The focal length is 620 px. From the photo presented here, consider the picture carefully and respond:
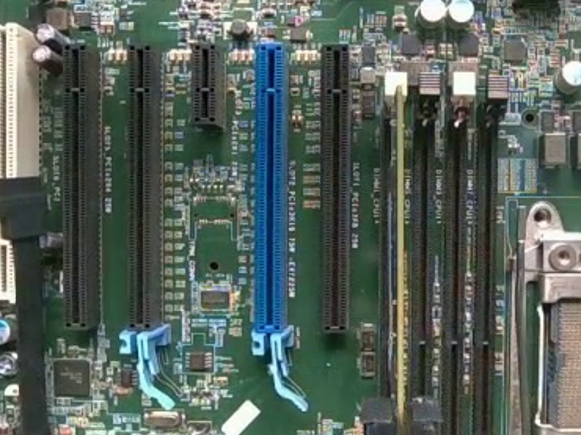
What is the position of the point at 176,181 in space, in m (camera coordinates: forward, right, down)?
(0.208, -0.037, -0.012)

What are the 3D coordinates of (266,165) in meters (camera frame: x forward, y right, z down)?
(0.197, -0.007, -0.016)

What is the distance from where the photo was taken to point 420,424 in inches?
5.38

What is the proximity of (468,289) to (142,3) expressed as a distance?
0.141m

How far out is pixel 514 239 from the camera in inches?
7.67

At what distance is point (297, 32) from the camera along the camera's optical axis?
203mm

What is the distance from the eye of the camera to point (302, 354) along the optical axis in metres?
0.203

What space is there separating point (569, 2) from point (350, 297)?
0.394ft

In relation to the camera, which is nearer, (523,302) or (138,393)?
(523,302)

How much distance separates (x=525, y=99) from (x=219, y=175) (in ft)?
0.338

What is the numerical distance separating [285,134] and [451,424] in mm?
108

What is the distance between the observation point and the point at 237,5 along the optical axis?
20.6 centimetres

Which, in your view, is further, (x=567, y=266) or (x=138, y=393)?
(x=138, y=393)

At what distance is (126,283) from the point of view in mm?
210

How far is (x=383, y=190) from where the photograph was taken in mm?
199

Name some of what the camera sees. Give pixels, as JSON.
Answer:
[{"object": "ram", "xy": [401, 239]}]

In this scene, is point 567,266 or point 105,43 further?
point 105,43

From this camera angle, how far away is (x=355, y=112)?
7.91 inches
